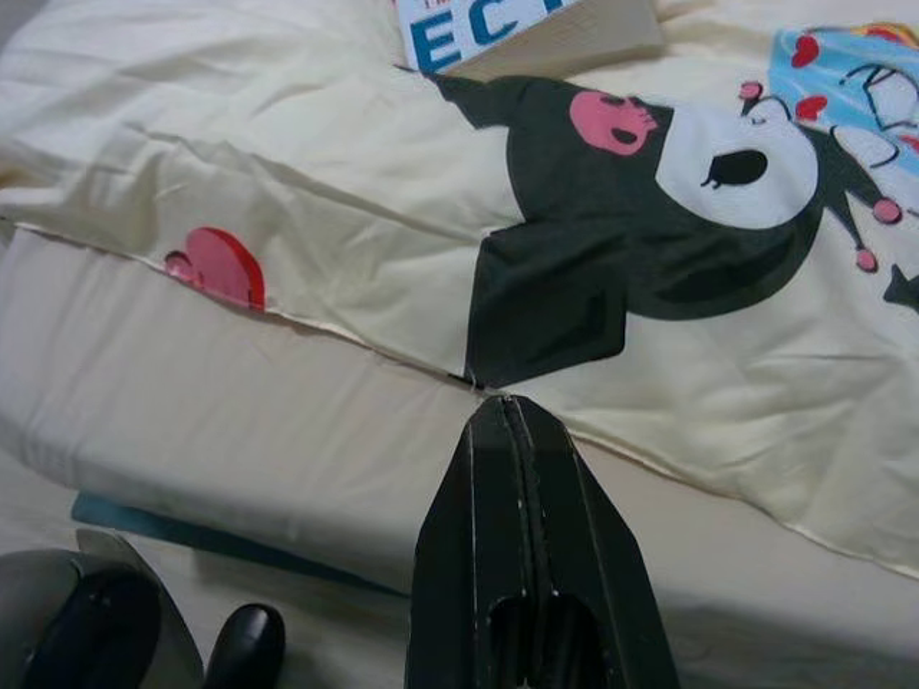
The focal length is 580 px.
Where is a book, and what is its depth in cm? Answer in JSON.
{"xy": [480, 39], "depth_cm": 30.9}
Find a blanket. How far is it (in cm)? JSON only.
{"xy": [678, 264], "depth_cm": 24.5}
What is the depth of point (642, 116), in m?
0.261
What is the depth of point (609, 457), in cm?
26.8
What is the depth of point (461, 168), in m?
0.254
